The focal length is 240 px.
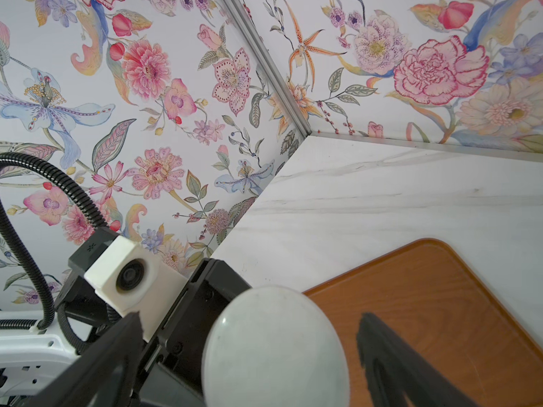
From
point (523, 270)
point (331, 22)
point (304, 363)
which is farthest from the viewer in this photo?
point (331, 22)

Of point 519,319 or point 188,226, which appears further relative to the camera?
point 188,226

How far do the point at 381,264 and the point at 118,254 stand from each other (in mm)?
458

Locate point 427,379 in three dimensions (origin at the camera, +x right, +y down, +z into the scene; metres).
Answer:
(0.040, 0.043, 0.068)

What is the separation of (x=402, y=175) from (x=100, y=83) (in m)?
0.749

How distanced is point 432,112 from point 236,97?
0.526 meters

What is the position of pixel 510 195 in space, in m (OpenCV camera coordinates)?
(0.394, -0.013, 0.437)

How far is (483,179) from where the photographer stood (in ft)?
1.557

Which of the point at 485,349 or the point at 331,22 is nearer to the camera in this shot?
the point at 485,349

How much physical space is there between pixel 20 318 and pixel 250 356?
0.353 meters

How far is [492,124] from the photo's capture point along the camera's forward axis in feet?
1.577

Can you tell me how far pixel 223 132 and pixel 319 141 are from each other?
1.058 feet

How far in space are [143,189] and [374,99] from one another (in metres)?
0.666

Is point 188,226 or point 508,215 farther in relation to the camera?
point 188,226

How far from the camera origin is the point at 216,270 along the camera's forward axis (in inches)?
7.59

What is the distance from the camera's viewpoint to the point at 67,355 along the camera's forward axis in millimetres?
247

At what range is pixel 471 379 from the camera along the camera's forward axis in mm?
337

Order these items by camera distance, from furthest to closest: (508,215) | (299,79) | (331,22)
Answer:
(299,79) → (331,22) → (508,215)

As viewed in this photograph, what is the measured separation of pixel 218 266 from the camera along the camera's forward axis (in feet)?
0.640

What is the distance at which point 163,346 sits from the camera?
0.167 meters

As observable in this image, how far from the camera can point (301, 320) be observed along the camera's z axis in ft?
0.309

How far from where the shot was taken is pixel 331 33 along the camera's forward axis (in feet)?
1.812

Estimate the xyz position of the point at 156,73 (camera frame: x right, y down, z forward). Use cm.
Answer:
(-31.2, -32.8, 61.1)
